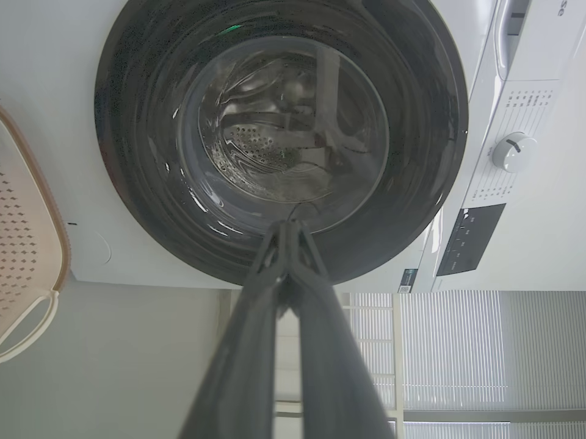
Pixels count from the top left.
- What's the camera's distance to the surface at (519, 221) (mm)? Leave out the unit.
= 530
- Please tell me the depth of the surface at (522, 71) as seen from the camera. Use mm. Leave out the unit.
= 376
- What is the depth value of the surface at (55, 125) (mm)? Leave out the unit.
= 434
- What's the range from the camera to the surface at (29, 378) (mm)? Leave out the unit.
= 558
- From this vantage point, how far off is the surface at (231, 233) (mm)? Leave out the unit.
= 511
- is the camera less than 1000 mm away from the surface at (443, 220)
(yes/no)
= Yes
